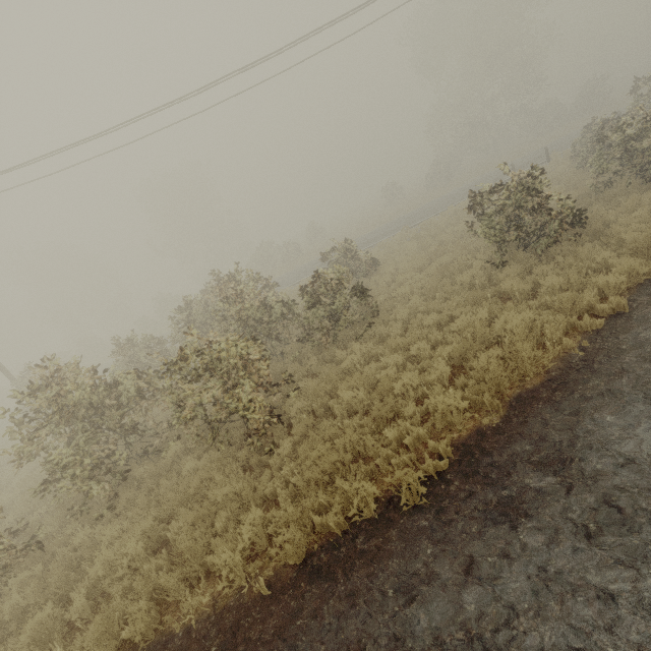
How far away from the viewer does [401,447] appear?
5918 millimetres

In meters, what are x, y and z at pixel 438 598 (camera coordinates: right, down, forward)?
(1.30, 3.14, 3.74)

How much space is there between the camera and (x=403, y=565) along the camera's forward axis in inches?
165

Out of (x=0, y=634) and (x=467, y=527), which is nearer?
(x=467, y=527)

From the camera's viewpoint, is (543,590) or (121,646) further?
(121,646)

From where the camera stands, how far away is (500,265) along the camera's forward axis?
34.4ft

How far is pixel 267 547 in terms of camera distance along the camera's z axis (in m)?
5.29

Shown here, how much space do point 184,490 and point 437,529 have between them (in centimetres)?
507

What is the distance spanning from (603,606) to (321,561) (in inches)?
127

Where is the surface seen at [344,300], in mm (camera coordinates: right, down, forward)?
(569, -754, 9844)

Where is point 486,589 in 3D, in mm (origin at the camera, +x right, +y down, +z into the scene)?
(1799, 2946, 3633)

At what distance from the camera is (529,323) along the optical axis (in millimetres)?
6965

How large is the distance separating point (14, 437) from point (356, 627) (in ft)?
27.8

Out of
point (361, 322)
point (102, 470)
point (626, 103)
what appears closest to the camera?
point (102, 470)

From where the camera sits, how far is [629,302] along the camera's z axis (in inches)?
263

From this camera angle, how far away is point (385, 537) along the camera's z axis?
4.61 metres

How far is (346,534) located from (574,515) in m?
2.97

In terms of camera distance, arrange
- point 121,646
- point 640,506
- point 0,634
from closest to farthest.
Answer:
point 640,506 → point 121,646 → point 0,634

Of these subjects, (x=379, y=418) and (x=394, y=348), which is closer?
(x=379, y=418)

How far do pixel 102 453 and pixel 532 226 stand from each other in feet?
42.2
